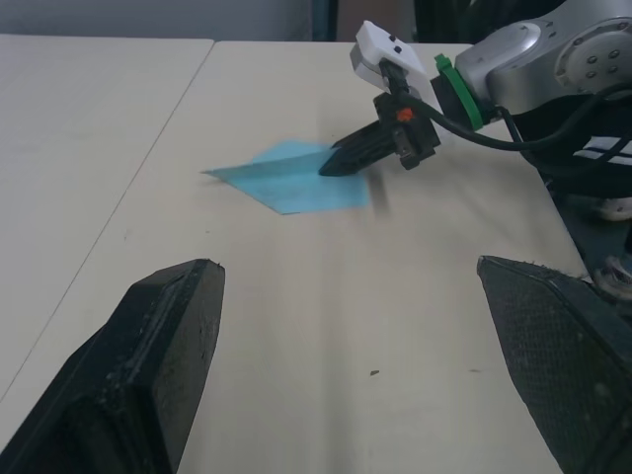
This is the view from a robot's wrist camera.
Which has the larger distance to the camera, the airplane seen at (290,183) or the spot at (200,83)?
(A) the spot at (200,83) (B) the airplane seen at (290,183)
(A)
Which is nearer to the camera, would you say: the spot at (348,161) or the spot at (416,453)?
(A) the spot at (416,453) (B) the spot at (348,161)
(A)
The spot at (567,330) and the airplane seen at (290,183): distance?
(A) 46.2 centimetres (B) 30.9 centimetres
(B)
Is the spot at (298,298) more distant from the camera than 39 centimetres?
(A) No (B) Yes
(A)
Using depth, how far is the spot at (363,394) from the spot at (200,83)?
(A) 20.9 centimetres (B) 44.7 centimetres (C) 95.4 centimetres (D) 9.8 centimetres
(B)
How far off is the spot at (567,330) from whoever took this picture?
(A) 11.2 centimetres (B) 6.7 centimetres
(B)
i need the depth for the spot at (513,296)
(A) 5.2 centimetres (B) 8.5 centimetres
(B)
